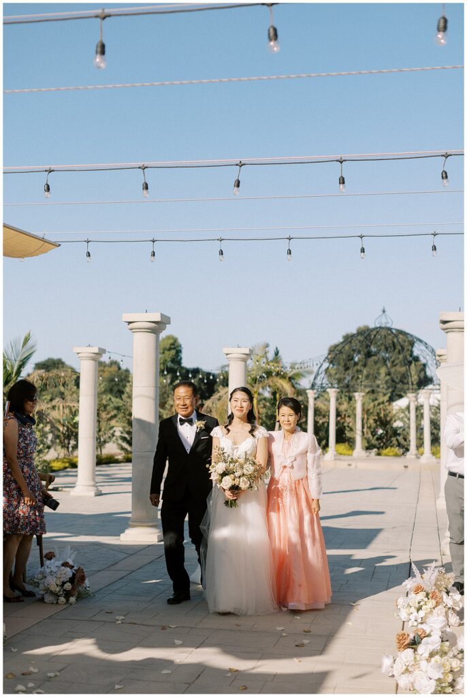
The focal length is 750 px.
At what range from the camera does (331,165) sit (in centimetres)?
960

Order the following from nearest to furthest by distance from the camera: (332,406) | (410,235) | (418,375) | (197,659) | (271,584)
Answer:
(197,659)
(271,584)
(410,235)
(332,406)
(418,375)

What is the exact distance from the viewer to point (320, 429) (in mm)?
32406

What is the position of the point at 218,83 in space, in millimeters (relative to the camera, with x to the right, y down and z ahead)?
(-145, -2505, 7133)

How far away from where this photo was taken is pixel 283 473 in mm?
6547

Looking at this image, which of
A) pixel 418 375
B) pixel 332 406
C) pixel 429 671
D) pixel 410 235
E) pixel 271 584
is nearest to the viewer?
pixel 429 671

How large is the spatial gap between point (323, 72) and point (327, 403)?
27868mm

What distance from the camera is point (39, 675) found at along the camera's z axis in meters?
4.66

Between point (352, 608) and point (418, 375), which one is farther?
point (418, 375)

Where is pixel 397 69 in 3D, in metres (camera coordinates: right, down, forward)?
(1.47, -2.50, 6.76)

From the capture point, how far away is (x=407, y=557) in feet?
29.3

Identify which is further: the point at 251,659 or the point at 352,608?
the point at 352,608

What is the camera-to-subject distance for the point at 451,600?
15.2ft

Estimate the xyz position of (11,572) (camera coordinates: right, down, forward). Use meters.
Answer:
(-2.03, 2.04, 6.89)

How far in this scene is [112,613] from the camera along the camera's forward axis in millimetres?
6227

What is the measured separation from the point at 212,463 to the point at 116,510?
25.7 feet

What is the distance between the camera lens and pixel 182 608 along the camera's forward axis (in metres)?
6.44

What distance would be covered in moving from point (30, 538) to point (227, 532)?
5.84ft

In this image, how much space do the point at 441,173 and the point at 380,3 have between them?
15.5 ft

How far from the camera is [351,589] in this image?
23.7ft

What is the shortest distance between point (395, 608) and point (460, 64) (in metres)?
5.16

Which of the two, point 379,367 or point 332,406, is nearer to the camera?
point 332,406

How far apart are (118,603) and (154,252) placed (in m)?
8.12
